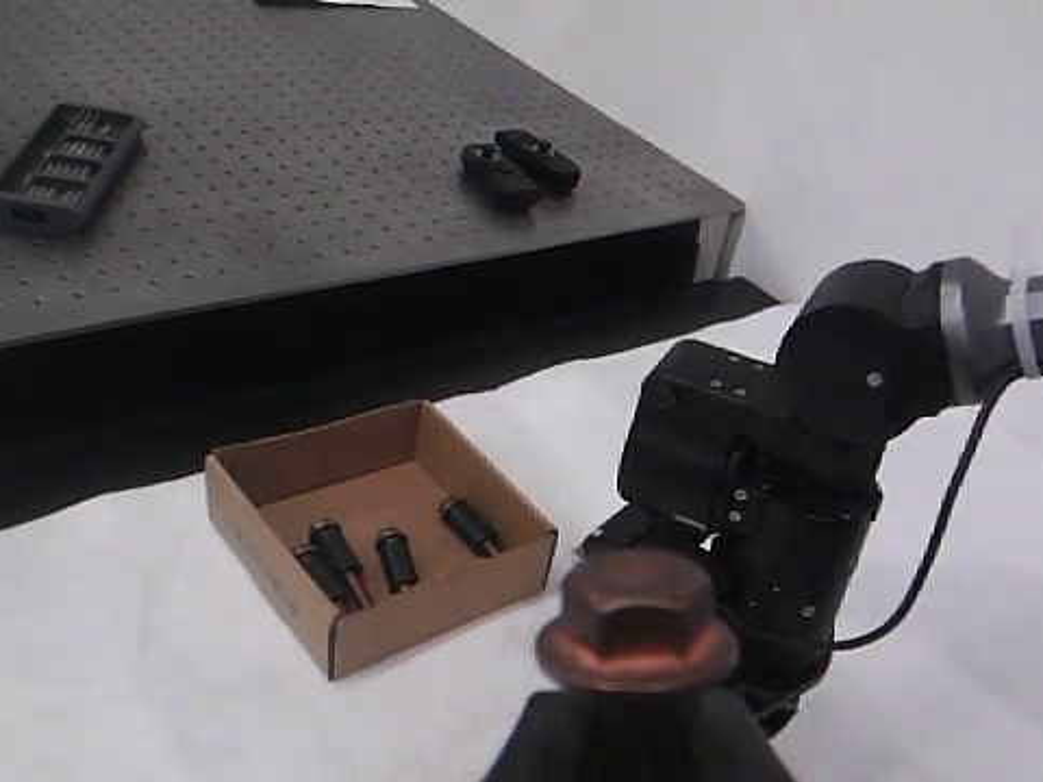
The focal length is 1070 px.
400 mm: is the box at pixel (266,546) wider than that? no
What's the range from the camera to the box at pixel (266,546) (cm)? 60.1
